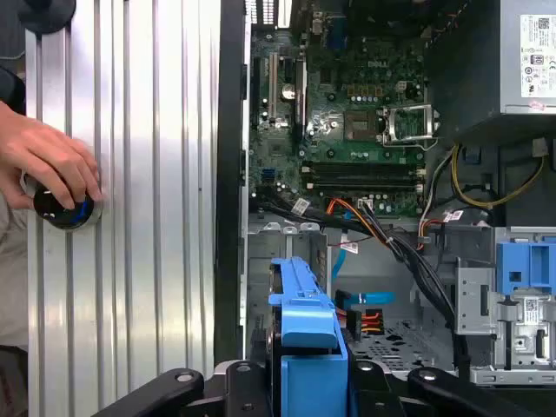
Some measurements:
**Point to the ribbed counter. Don't guess: give "missing" if it isn't shown.**
(155, 218)

**I want to know how far pixel (460, 258) is from the camera.**
It's about 36.8 cm away.

**Checking: how far is pixel (221, 55) from my camera right now?**
The depth is 29.5 cm.

**Which is closer to where the photo was taken from, the round knob at (61, 209) or pixel (314, 338)? Don't guess: give "missing" if it isn't shown.**
Pixel (314, 338) is closest.

**Which one's further back, pixel (65, 394) or the open computer case at (287, 241)? Don't guess: give "missing" if it isn't shown.**
I'd go with pixel (65, 394).

